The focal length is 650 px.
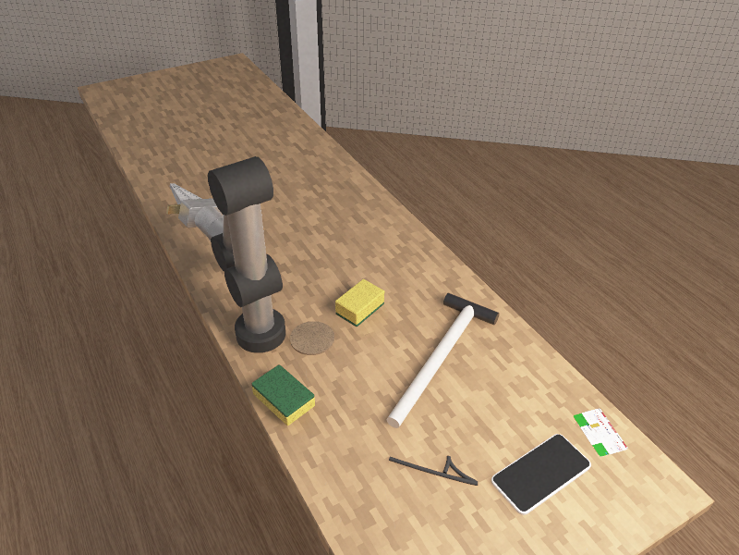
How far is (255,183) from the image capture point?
1.00 meters

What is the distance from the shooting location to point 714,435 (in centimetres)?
202.4

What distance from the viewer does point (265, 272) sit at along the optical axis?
1133 mm

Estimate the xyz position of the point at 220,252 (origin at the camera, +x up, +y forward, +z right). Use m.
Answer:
(0.048, 1.231, -0.282)

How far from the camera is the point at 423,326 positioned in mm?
1281

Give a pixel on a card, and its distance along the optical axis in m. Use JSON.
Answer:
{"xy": [599, 432], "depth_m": 1.099}

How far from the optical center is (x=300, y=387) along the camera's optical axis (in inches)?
44.33

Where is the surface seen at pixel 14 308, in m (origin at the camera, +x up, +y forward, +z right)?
(-0.114, 2.399, -1.309)

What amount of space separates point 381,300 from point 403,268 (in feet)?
0.42

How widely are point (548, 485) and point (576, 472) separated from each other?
5.5 centimetres

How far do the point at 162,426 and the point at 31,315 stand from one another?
75.7 cm

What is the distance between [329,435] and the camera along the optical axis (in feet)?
3.57

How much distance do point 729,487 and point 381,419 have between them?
4.389ft

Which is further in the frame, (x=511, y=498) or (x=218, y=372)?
(x=218, y=372)

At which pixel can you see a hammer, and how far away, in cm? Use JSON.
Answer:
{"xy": [441, 352], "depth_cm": 119.6}

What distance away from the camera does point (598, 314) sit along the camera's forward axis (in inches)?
95.05

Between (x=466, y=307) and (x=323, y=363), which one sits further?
(x=466, y=307)

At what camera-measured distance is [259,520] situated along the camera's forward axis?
179.6 centimetres

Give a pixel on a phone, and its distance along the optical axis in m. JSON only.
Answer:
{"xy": [540, 474], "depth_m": 1.030}

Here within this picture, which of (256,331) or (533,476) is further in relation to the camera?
(256,331)
